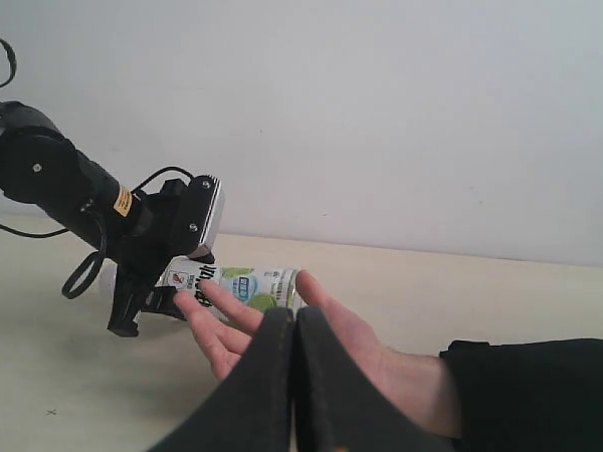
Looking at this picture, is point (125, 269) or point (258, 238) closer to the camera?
point (125, 269)

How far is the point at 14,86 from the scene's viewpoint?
2.403 ft

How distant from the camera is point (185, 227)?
418 millimetres

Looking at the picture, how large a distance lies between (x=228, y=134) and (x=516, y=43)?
379 millimetres

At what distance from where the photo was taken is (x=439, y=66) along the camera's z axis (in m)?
0.60

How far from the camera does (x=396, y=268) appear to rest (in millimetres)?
659

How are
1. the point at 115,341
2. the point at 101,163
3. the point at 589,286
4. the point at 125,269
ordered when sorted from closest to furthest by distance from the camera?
the point at 125,269, the point at 115,341, the point at 589,286, the point at 101,163

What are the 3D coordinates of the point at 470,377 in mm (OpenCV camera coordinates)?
(107, 96, 323)

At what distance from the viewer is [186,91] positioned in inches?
26.76

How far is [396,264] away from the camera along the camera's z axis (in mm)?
668

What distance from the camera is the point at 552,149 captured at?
0.61 meters

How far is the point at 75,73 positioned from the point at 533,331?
678mm

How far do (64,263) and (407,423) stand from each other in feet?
2.23

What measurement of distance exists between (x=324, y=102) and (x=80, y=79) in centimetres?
35.6

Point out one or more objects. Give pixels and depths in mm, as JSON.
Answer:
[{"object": "wall", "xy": [394, 84], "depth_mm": 618}]

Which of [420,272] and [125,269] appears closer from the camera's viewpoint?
[125,269]

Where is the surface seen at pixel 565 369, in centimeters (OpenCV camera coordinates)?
(15.9, 8.6, 30.9)

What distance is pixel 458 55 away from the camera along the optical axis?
23.17 inches
